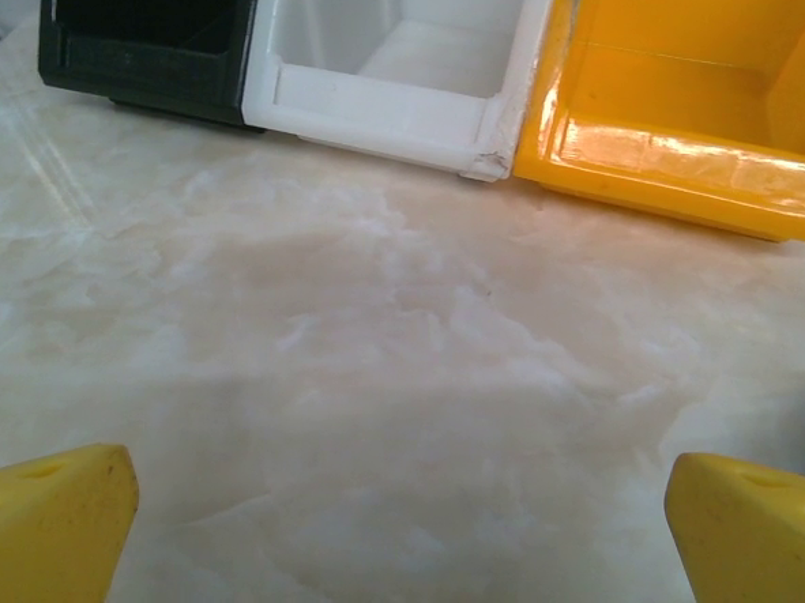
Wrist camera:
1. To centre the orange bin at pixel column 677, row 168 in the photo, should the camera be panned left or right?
right
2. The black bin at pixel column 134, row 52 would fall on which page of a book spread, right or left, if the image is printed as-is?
left
